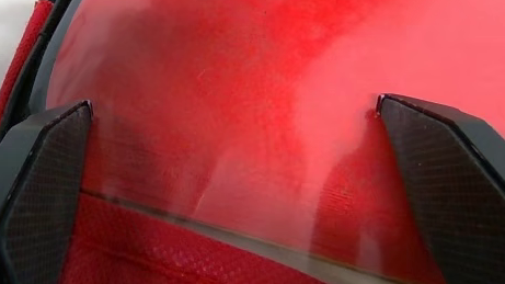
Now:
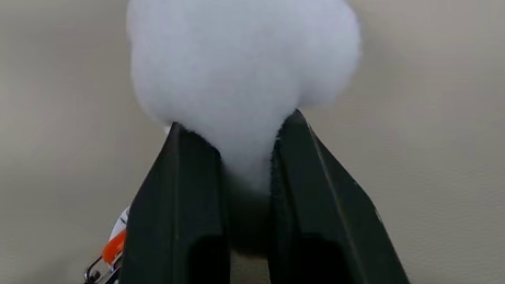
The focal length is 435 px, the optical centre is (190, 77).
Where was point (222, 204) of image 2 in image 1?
on the gripper
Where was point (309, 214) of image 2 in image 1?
on the gripper
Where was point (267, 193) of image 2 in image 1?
on the gripper
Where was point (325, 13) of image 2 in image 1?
out of view
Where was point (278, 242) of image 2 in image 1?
on the gripper
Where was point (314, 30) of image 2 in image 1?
out of view
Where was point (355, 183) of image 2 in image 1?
on the gripper
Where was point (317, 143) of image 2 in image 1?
on the gripper
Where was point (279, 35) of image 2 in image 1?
out of view
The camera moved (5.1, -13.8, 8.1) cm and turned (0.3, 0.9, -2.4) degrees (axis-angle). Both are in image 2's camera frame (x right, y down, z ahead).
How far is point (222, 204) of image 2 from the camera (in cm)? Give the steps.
In image 1: it moves with the camera, so can't triangulate
Depth by eye ≈ 6.2 cm
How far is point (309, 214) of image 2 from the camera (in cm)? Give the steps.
In image 1: it moves with the camera, so can't triangulate
Depth by eye ≈ 6.2 cm
